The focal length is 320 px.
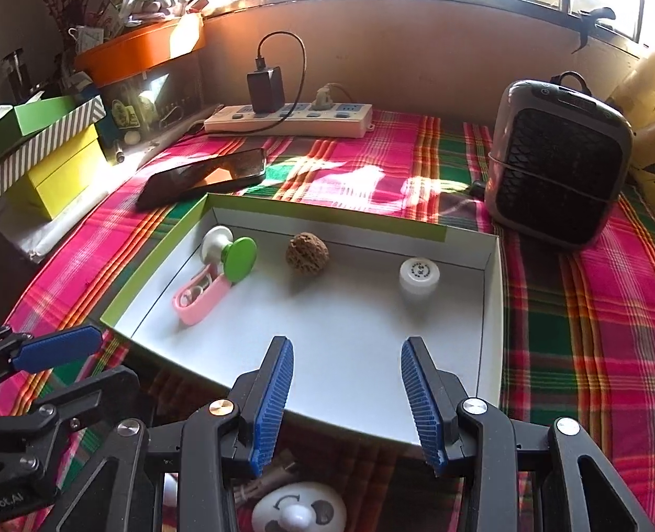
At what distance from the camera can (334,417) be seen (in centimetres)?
16.5

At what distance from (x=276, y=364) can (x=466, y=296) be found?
6.21 inches

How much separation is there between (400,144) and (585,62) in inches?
13.56

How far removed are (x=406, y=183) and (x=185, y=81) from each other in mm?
505

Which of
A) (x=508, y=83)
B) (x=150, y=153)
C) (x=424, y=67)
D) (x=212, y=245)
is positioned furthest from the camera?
(x=150, y=153)

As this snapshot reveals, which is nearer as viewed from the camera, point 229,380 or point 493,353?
point 493,353

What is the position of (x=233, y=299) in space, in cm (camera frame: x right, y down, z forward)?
(-6.9, 2.5, 22.9)

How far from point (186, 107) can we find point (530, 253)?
64.3cm

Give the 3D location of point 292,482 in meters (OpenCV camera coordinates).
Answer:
(-0.018, 0.105, 0.131)

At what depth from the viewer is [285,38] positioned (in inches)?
18.74

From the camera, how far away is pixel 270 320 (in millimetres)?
214

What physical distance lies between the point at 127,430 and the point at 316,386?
4.97 inches

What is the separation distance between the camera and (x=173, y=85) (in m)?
0.499

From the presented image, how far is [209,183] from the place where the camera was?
33.1cm

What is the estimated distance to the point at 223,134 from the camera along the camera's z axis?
17.93 inches

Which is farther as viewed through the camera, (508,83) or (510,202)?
(508,83)

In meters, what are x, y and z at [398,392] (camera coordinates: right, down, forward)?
(0.040, 0.072, 0.171)

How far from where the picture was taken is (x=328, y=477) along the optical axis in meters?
0.142

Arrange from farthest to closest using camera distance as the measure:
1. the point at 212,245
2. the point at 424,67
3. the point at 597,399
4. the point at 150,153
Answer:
the point at 150,153
the point at 424,67
the point at 212,245
the point at 597,399

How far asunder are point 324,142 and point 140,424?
38.7 cm

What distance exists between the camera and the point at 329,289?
227 mm

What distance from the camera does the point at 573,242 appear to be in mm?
214

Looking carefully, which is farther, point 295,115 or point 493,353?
point 295,115
